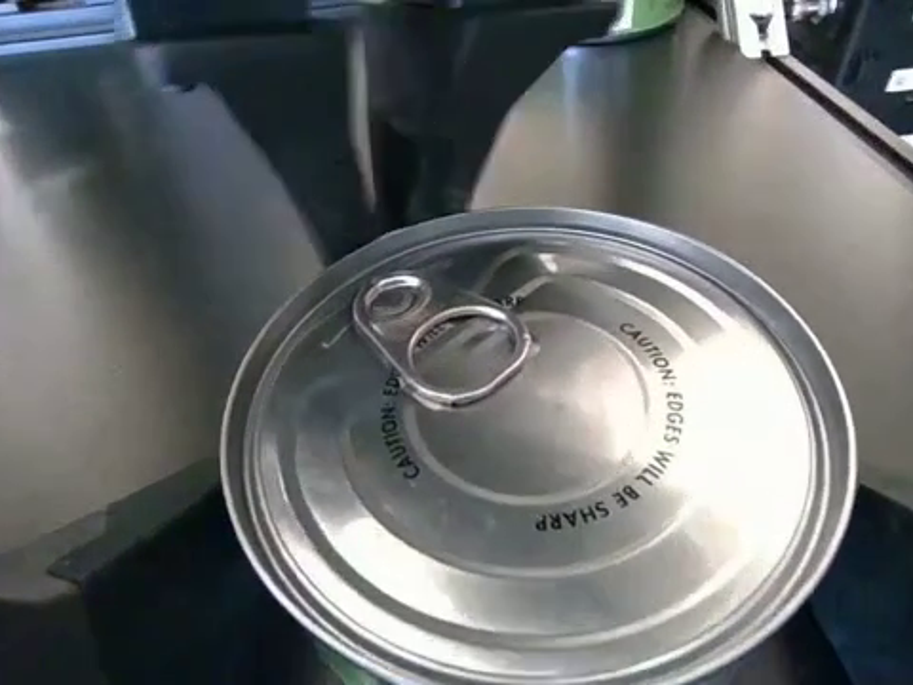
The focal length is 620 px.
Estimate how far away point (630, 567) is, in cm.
7.1
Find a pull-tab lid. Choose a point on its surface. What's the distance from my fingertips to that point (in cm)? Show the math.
Where the fingertips would meet: at (526, 456), depth ≈ 11.0 cm
Pull-tab lid: at (535, 448), depth ≈ 8.0 cm
Forward = object depth - fingertip depth = 8.0 - 11.0 = -3.0 cm
Right of the fingertips ≈ -0.2 cm
Down from the fingertips ≈ -0.6 cm
Total distance = √(forward² + right² + down²) = √((-3.0)² + (-0.2)² + (-0.6)²) = 3.1 cm
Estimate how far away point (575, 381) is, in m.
0.084
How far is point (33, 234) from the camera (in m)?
0.209
